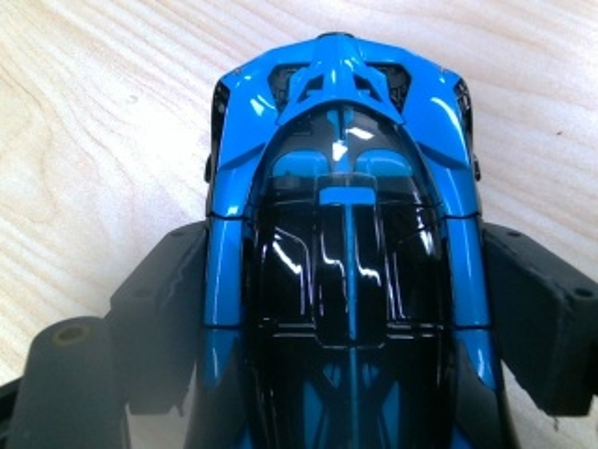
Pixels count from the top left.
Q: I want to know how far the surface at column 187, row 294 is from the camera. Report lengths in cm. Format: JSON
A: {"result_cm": 7}
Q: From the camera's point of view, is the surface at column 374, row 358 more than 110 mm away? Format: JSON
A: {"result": false}
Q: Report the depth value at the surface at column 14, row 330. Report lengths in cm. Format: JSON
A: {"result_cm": 11}
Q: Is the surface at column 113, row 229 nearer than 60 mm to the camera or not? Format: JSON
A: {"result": false}
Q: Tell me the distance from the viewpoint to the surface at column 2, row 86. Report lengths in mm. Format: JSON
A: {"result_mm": 145}
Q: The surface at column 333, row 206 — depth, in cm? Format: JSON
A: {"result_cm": 8}
